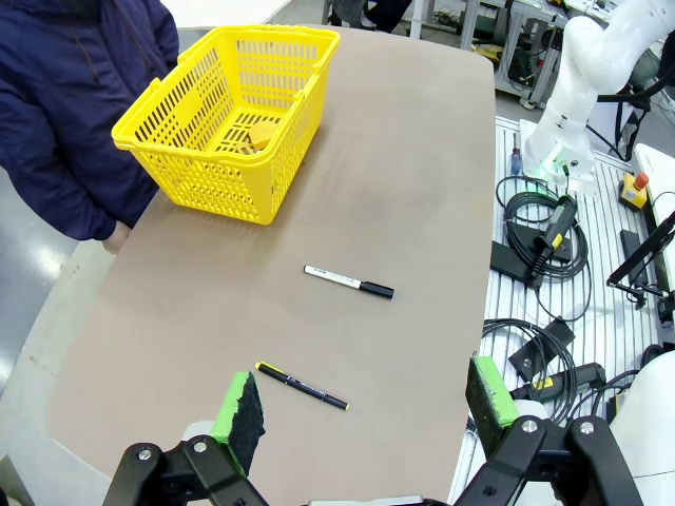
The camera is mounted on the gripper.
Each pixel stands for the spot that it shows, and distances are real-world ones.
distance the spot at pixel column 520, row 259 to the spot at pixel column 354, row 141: 42 centimeters
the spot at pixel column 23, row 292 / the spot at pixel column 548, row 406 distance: 223 centimeters
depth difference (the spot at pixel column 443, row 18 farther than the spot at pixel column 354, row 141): 202 centimeters
